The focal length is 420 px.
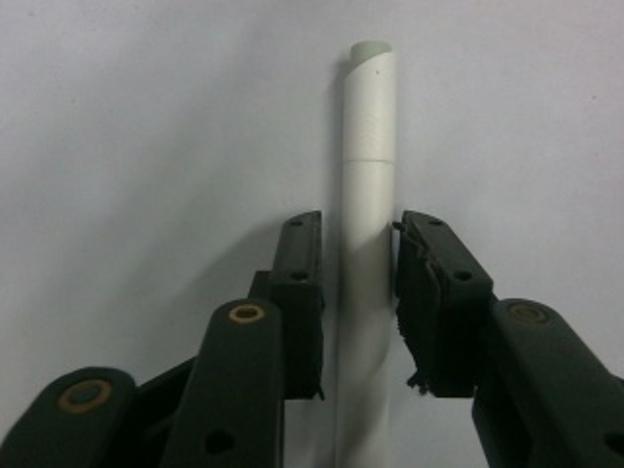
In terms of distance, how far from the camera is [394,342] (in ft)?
0.347

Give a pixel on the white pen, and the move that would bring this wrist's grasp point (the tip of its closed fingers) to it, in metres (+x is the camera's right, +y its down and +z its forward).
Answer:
(367, 184), offset (0.001, -0.019, -0.016)

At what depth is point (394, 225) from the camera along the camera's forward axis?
0.315 feet

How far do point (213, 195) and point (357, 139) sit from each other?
0.040 metres

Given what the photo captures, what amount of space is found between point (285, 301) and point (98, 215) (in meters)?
0.067

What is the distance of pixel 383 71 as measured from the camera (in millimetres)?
98

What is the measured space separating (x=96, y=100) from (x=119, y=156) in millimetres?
16

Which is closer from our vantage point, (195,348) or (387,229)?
(387,229)

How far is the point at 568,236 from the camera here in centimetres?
11.2

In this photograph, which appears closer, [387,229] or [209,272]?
[387,229]

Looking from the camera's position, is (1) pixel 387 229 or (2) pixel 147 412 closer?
(2) pixel 147 412

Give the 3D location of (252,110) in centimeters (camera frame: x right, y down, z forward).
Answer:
(-1.5, -3.2, 11.1)

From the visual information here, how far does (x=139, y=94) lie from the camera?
11.0 cm

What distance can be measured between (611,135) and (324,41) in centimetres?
8.1

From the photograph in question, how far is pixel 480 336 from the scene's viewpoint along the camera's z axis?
0.072 meters

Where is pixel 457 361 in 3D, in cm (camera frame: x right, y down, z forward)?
(2.6, 2.3, 7.4)

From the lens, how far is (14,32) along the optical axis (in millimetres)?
110

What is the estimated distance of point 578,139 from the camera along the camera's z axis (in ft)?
0.365
